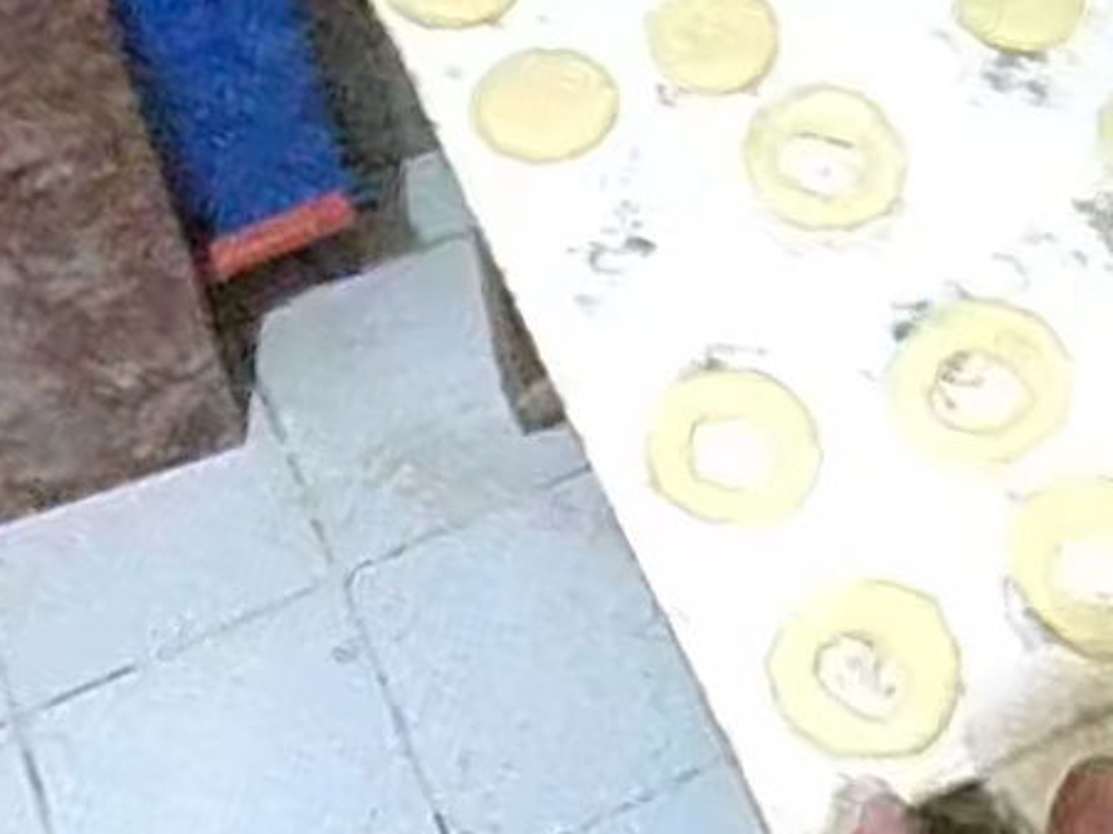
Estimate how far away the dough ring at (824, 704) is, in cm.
62.9
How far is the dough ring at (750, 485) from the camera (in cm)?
68.3
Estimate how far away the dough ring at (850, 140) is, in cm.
76.1
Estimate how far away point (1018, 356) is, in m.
0.693
